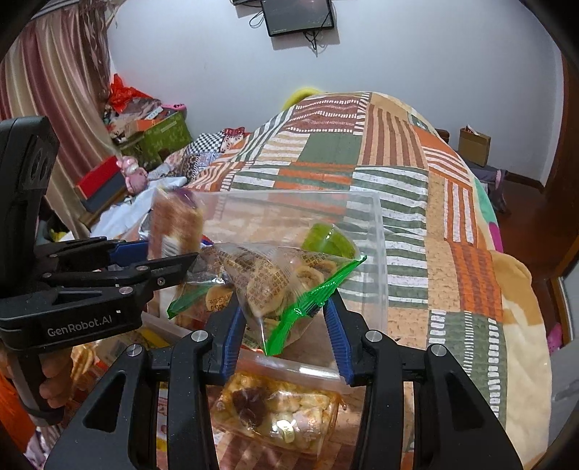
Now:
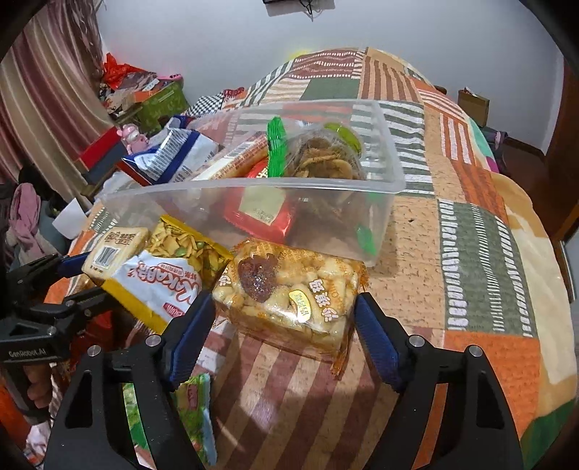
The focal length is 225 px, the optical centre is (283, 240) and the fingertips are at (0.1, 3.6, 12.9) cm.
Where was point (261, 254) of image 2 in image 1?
[251, 387]
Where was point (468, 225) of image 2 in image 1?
[457, 339]
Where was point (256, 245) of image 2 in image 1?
[246, 377]
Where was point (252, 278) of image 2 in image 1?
[245, 408]
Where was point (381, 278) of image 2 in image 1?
[355, 403]
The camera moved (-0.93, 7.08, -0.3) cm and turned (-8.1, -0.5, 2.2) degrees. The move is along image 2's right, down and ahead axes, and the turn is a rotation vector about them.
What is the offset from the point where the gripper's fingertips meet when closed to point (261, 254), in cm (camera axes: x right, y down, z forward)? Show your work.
In image 1: (251, 387)
Lens distortion: too large to triangulate
Depth ≈ 12.2 cm
Right of the camera = (x − centre x) × depth ÷ focal length = (261 − 283) × 12.2 ÷ 225 = -1.2 cm
Down from the camera = (y − centre y) × depth ÷ focal length = (254 − 240) × 12.2 ÷ 225 = 0.8 cm
Offset = (right, down, depth) − fingertips = (-1.2, 0.8, 12.2) − (0.1, 3.6, 12.9) = (-1.3, -2.8, -0.7) cm
Between the fingers? no
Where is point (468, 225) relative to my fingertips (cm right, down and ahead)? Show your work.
In image 1: (457, 339)
Lens distortion: too large to triangulate
Depth ≈ 14.2 cm
Right of the camera ≈ 15.8 cm
Down from the camera ≈ -1.2 cm
Offset = (right, down, depth) − fingertips = (15.8, -1.2, 14.2) − (0.1, 3.6, 12.9) = (15.7, -4.8, 1.3) cm
Between the fingers? no
